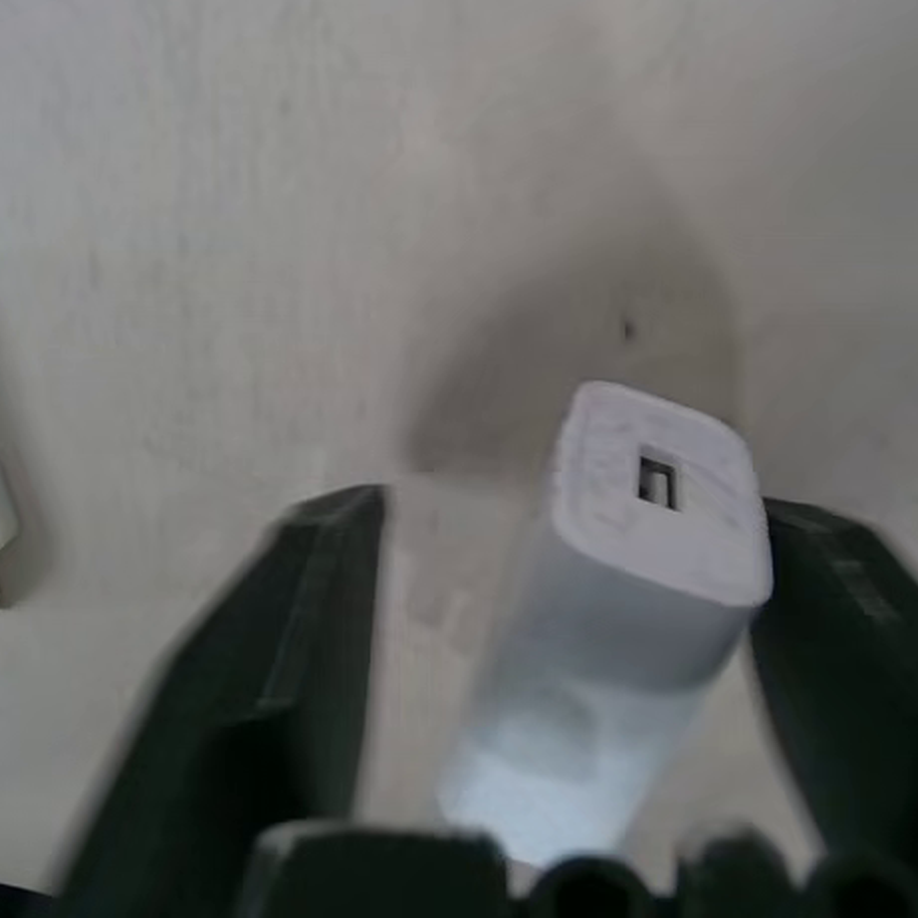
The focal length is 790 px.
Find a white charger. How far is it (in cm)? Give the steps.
Position in the image: (646, 580)
Edges: (519, 605), (716, 672)
Size in pixels = sqrt((716 - 519)^2 + (672 - 605)^2) = 208 px
Real size: about 2.2 cm
Depth = focal length * real size / size in pixels = 790 * 2.2 / 208 = 8.4 cm
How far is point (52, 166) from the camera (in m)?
0.106
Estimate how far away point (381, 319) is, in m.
0.110
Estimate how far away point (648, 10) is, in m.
0.086
